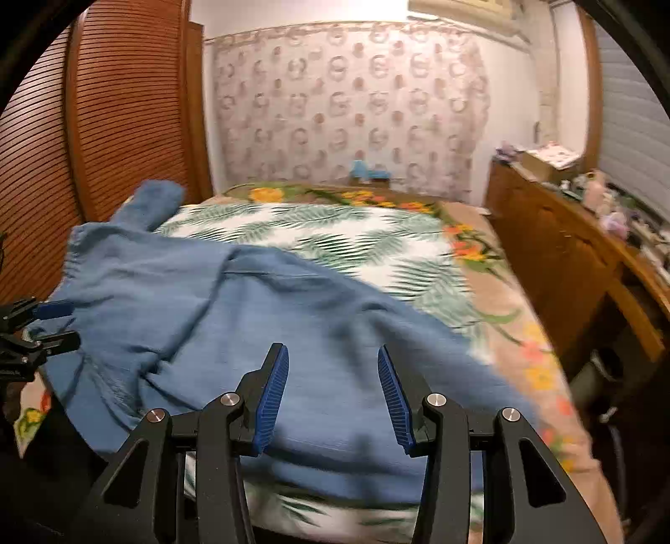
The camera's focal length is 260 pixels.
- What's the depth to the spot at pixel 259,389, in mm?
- approx. 84 millimeters
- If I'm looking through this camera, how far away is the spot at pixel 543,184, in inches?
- approx. 40 inches
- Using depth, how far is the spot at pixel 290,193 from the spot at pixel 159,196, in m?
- approx. 0.91 meters
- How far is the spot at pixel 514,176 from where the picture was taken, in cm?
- approx. 130 centimeters
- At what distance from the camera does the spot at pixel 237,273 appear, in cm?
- approx. 25 centimeters
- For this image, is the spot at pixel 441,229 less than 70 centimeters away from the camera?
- yes
